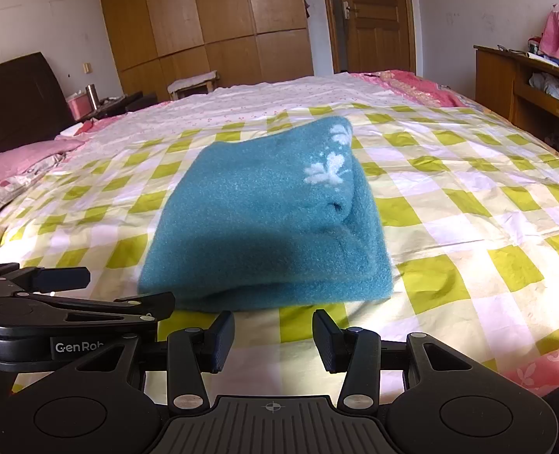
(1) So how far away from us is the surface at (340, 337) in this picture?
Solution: 9 cm.
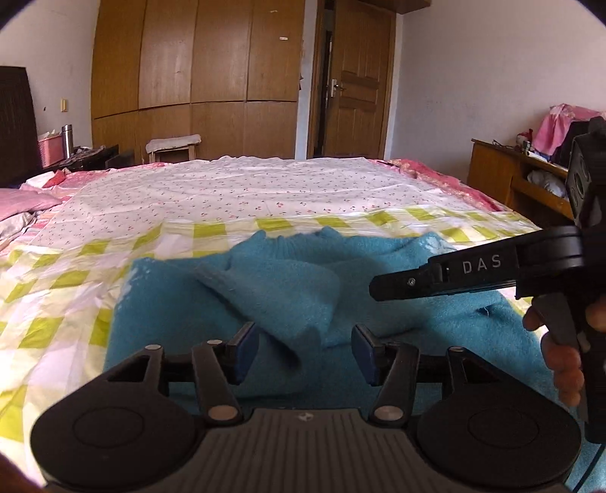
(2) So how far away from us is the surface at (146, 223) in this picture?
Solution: 48 cm.
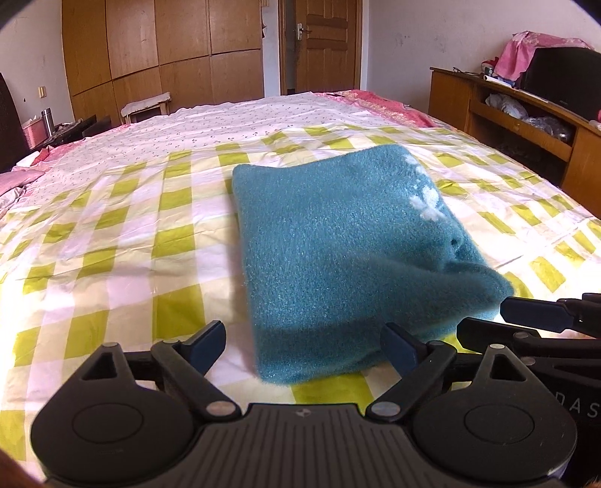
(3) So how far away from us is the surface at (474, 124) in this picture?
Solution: 116 cm.
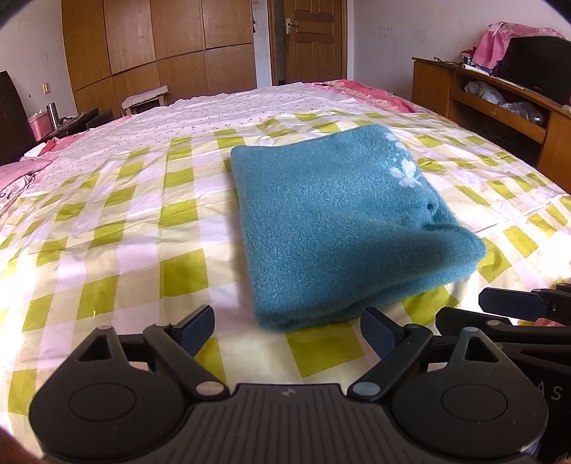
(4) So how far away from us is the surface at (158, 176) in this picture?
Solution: 42 cm.
